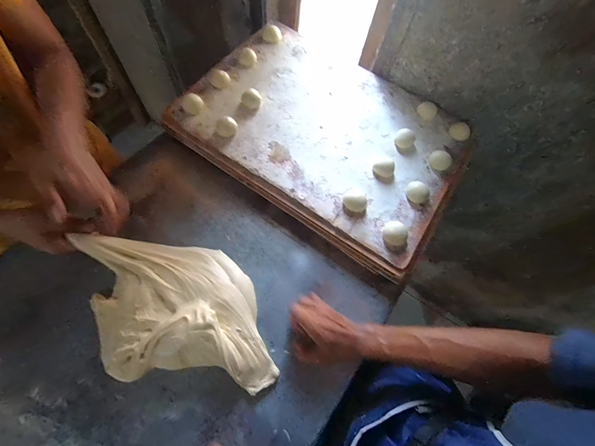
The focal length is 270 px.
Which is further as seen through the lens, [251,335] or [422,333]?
[251,335]

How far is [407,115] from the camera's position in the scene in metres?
0.636

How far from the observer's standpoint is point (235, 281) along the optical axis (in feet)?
1.587

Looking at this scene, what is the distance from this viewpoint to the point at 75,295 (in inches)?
24.09

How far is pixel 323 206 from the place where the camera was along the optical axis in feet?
1.723

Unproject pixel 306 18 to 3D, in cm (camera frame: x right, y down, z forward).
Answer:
(2.8, -60.3, 79.3)

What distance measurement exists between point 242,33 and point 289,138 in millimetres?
479

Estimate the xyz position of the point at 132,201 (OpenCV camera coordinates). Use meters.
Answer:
(-0.324, -0.041, 0.530)

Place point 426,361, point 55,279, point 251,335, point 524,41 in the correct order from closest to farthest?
point 426,361, point 251,335, point 524,41, point 55,279

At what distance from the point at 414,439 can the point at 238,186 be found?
51.8cm

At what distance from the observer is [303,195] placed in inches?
20.93

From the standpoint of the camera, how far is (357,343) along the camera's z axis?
1.383ft

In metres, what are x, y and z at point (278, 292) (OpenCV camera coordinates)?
(-0.034, 0.128, 0.500)

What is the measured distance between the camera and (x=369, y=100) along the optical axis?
653 mm

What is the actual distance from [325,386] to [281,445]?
104 millimetres

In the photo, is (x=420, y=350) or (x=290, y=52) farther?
(x=290, y=52)

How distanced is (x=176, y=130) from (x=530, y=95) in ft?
2.433

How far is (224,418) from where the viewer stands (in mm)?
418

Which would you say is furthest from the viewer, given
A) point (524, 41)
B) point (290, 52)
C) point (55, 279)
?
point (290, 52)

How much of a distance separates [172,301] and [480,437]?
1.469 feet

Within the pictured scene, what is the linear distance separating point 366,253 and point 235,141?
0.352m

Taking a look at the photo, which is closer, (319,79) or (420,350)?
(420,350)

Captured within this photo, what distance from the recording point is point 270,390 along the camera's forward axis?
1.450 ft
